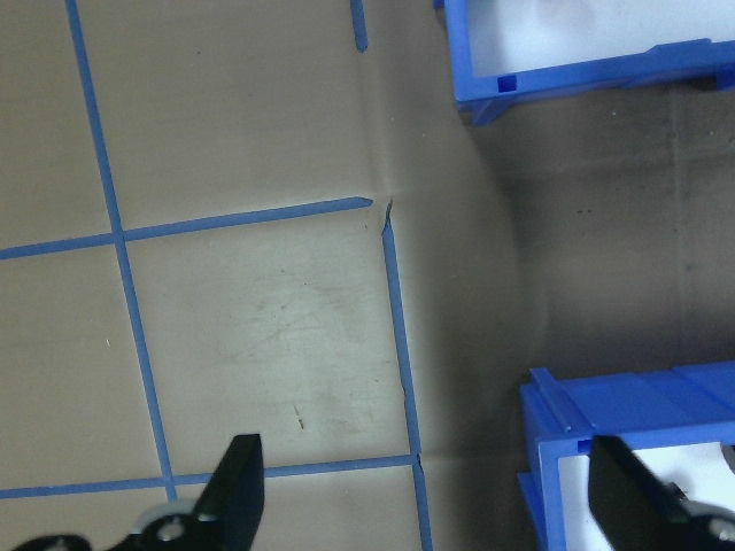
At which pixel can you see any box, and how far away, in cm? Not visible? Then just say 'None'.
<609, 419>, 35.7 centimetres
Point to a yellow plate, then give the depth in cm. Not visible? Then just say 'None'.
None
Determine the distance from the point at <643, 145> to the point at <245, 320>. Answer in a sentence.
That's roughly 36.8 centimetres.
